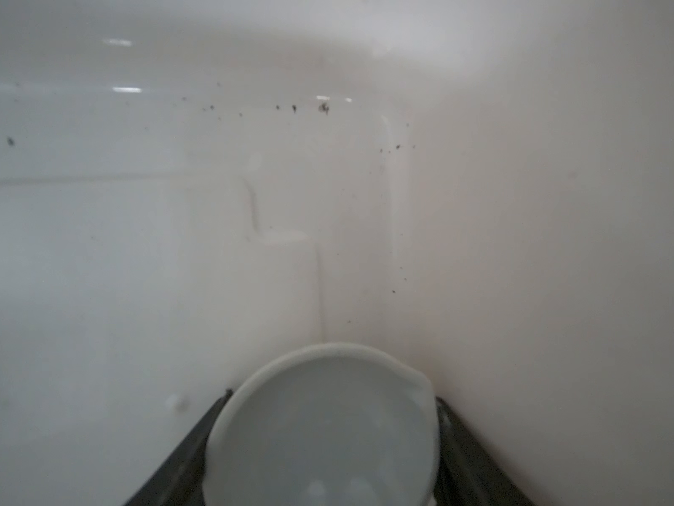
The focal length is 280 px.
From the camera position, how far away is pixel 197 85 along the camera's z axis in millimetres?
80

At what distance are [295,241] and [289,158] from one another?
2.5cm

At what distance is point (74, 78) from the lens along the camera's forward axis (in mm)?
72

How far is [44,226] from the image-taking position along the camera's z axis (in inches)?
2.89

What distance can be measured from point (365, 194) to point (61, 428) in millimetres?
113

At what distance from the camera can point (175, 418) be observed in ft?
0.291

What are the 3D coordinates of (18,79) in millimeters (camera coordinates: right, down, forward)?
(-80, -40, 69)

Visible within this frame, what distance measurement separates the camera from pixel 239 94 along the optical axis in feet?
0.271

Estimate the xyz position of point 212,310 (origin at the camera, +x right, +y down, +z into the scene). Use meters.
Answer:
(-0.039, 0.017, 0.088)

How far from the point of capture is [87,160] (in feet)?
0.244

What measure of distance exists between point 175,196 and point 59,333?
48 mm

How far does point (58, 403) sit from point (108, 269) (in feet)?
0.128

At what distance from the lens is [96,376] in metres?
0.081

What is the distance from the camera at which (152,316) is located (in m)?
0.083
